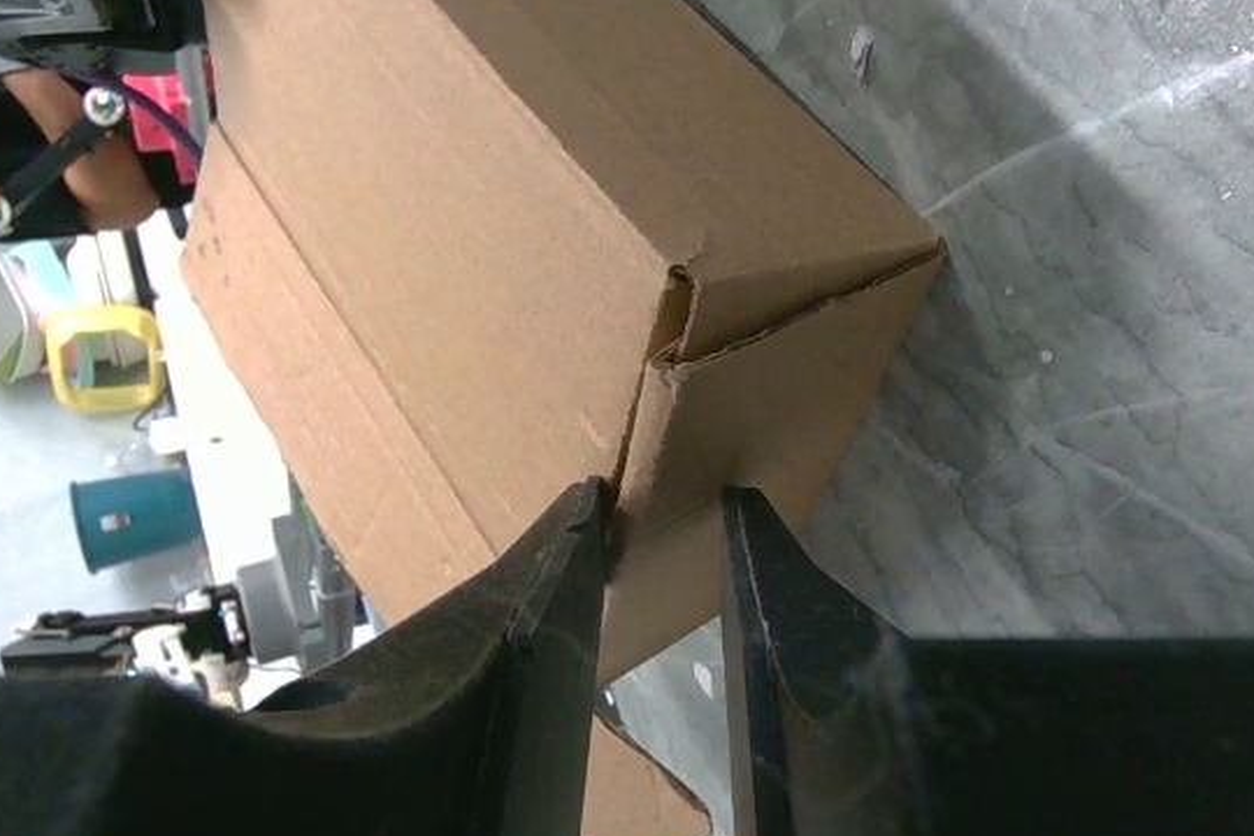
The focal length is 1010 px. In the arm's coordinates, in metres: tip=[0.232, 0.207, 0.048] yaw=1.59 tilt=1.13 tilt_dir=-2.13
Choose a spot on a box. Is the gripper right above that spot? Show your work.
Box: pixel (556, 270)
Where the gripper would land: (678, 504)
Offset right in the picture ≈ -0.008 m
Offset up in the picture ≈ 0.035 m
Picture right, in the arm's axes = (cos(yaw), sin(yaw)) = (cos(1.59), sin(1.59)) = (-0.019, 1.000)
Picture up, in the arm's axes = (-sin(yaw), cos(yaw)) = (-1.000, -0.019)
Move = offset right × picture right + offset up × picture up = -0.008 × (-0.019, 1.000) + 0.035 × (-1.000, -0.019) = (-0.035, -0.009) m
New position = tip + move = (0.232, 0.207) + (-0.035, -0.009) = (0.197, 0.198) m
Length of the move = √((-0.035)² + (-0.009)²) = 0.036 m
Lined up (within 0.02 m)? 0.036 ≥ 0.02, so no
